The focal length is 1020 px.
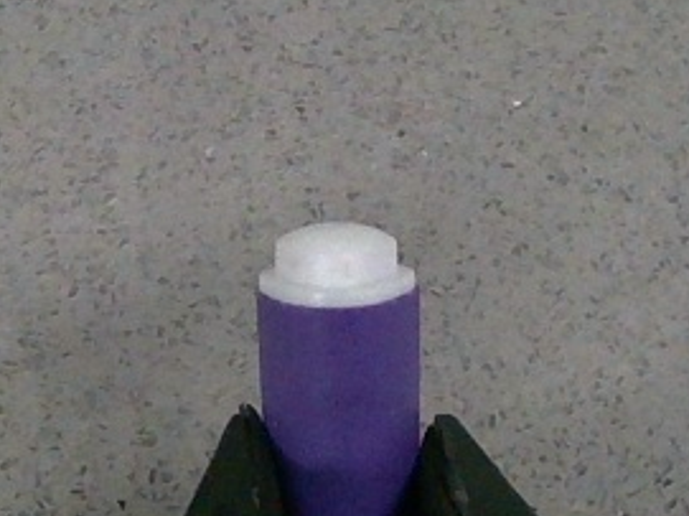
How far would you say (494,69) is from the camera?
12.11 inches

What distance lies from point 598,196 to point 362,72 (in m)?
0.076

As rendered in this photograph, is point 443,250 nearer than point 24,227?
No

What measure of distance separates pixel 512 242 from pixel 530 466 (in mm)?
62

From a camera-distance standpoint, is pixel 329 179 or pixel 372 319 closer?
pixel 372 319

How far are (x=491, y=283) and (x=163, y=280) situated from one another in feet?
0.281

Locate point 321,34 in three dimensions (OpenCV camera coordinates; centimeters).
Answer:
(-0.7, -6.7, 30.2)

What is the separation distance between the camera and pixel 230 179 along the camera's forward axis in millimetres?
271

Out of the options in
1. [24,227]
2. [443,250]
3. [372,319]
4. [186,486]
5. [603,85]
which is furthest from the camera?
[603,85]

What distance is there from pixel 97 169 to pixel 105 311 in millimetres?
42

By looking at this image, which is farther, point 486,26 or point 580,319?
point 486,26

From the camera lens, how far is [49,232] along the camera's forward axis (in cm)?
25.3

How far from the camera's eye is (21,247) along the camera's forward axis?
9.81 inches

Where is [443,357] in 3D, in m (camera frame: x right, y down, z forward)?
(0.024, 0.025, 0.258)

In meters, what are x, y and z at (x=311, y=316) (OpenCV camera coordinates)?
(-0.003, 0.005, 0.089)

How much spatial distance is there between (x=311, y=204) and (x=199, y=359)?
0.054 metres

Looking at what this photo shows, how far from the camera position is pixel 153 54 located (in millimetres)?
287

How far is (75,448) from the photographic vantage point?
228 mm

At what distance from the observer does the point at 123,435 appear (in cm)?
23.2

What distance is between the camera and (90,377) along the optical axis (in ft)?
0.777

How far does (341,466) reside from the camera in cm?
9.1

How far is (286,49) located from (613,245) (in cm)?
10.8

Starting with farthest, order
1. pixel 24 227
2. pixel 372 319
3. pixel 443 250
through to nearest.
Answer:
pixel 443 250 → pixel 24 227 → pixel 372 319
